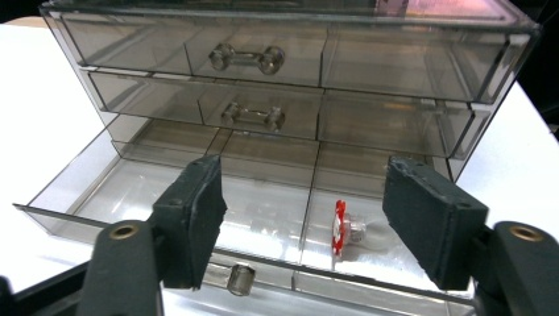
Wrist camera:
**Question:** Straight-line distance, the point at [96, 171] to the point at [46, 215]? I need it in mm.
**Answer:** 54 millimeters

**Question:** Straight-line distance, the point at [186, 244] to the point at [45, 262]? I need it in mm.
**Answer:** 145 millimeters

**Question:** Straight-line distance, the point at [186, 162] to the point at [191, 274]? I need it in mm.
**Answer:** 150 millimeters

**Question:** What depth would a depth sensor at the camera report for the point at [186, 162]? I need it in mm.
**Answer:** 210 millimeters

**Question:** What depth would a depth sensor at the camera report for the point at [96, 171]? I need it in mm.
**Answer:** 195 millimeters

